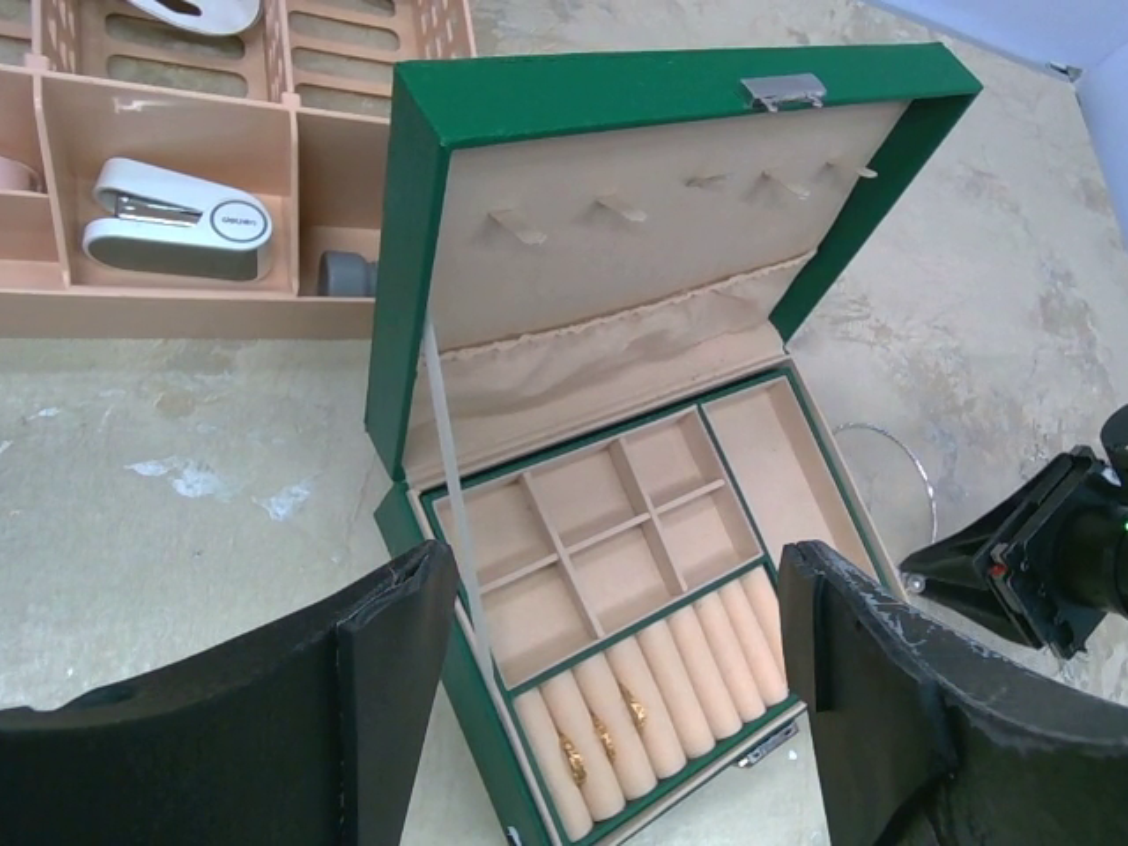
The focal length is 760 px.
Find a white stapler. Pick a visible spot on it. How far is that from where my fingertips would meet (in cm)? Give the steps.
Where the fingertips would meet: at (627, 558), depth: about 14.8 cm
White stapler: at (191, 228), depth: about 30.2 cm
Forward = object depth - fingertip depth = 30.2 - 14.8 = 15.4 cm
Right of the fingertips: about -18.4 cm
Down from the fingertips: about -10.6 cm
Distance = sqrt(forward^2 + right^2 + down^2) = sqrt(15.4^2 + (-18.4)^2 + (-10.6)^2) = 26.2 cm
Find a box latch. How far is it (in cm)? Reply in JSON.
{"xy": [794, 89], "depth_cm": 23.3}
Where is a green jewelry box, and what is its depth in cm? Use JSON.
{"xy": [642, 198], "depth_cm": 26.8}
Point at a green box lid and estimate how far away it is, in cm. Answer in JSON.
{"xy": [543, 104], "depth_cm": 19.1}
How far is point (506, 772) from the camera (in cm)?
29.8
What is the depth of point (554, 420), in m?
0.344
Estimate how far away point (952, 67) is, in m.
0.294
